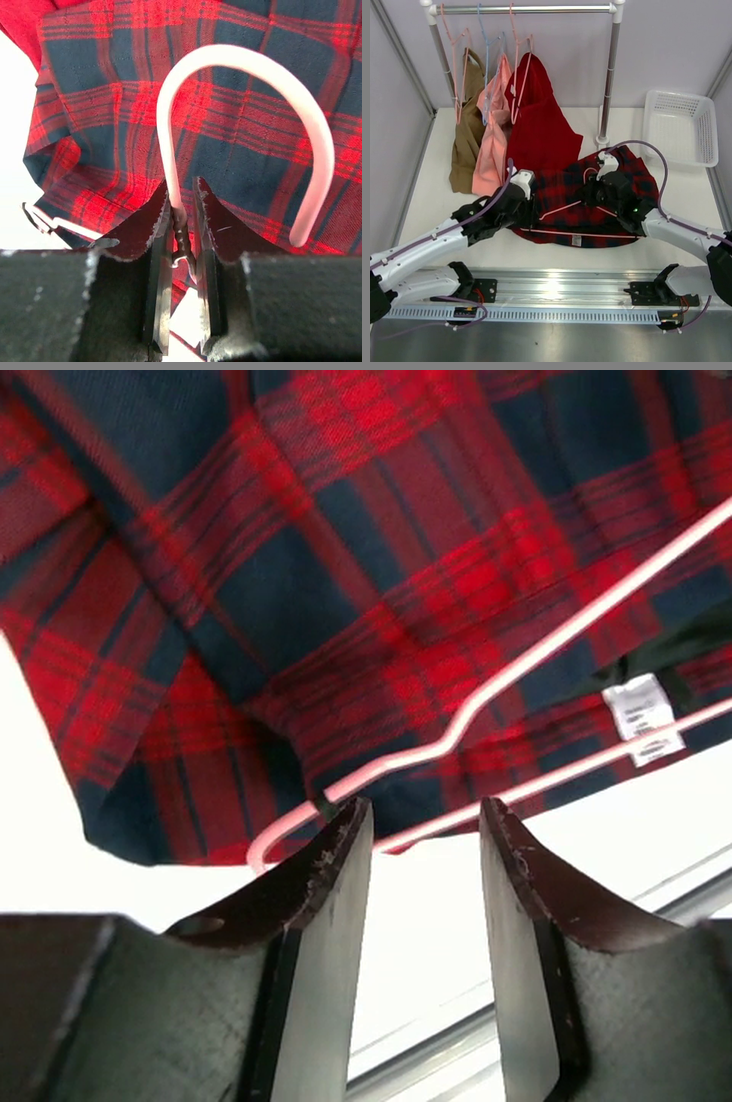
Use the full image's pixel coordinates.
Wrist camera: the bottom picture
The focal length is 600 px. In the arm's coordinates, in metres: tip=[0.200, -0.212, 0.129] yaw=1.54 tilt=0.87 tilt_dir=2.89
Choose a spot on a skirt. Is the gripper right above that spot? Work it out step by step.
Skirt: at (321, 523)
Where the gripper would land: (363, 773)
Error right in the picture ≈ -0.013 m
Error up in the picture ≈ 0.092 m
Picture right, in the arm's axes = (cos(yaw), sin(yaw)) = (cos(1.54), sin(1.54)) = (0.031, 1.000)
Picture up, in the arm's axes = (-sin(yaw), cos(yaw)) = (-1.000, 0.031)
Move = error right × picture right + error up × picture up = -0.013 × (0.031, 1.000) + 0.092 × (-1.000, 0.031) = (-0.092, -0.010) m
New position = tip + move = (0.200, -0.212) + (-0.092, -0.010) = (0.108, -0.222) m
Distance to move = √((-0.092)² + (-0.010)²) = 0.093 m
Lined up (within 0.02 m)? 0.093 ≥ 0.02, so no
